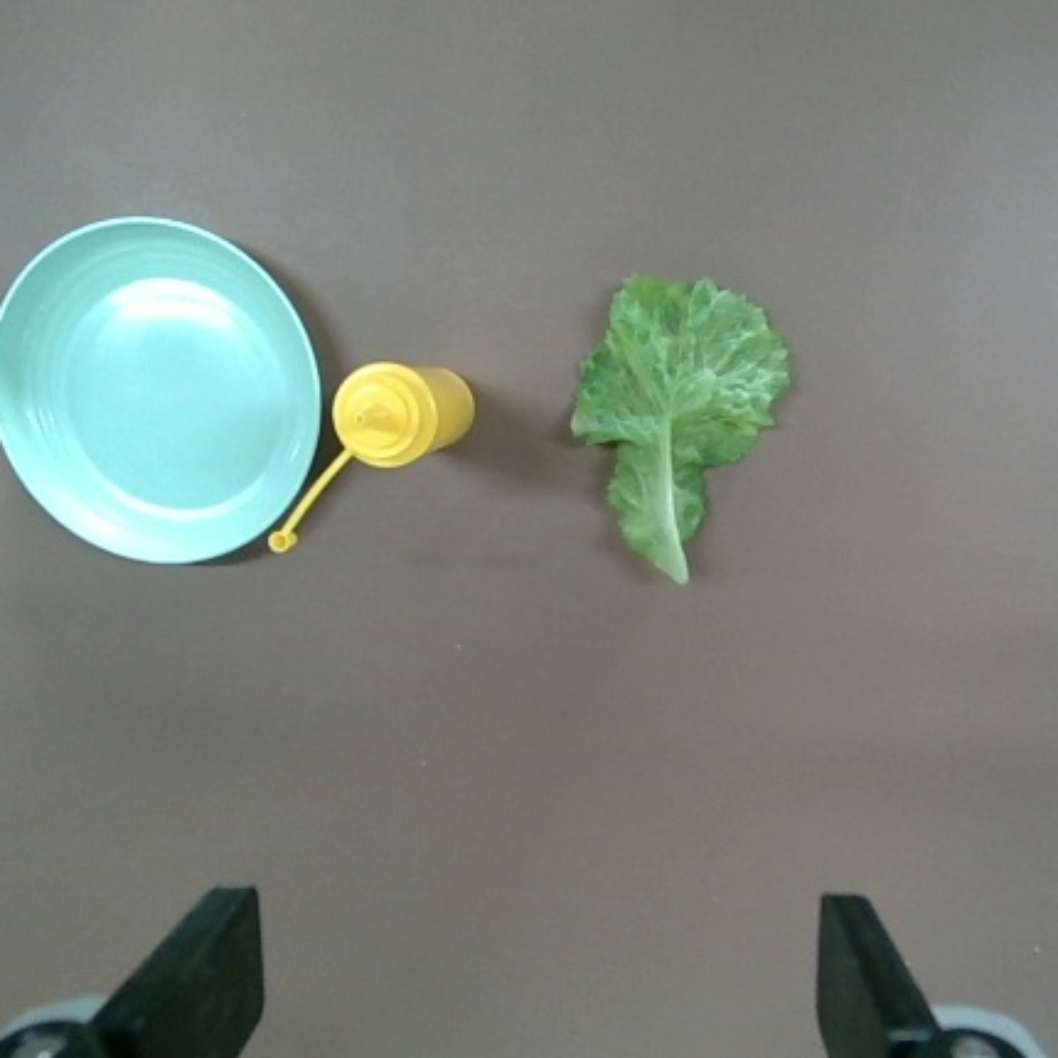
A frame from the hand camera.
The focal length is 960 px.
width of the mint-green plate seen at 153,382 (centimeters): 20
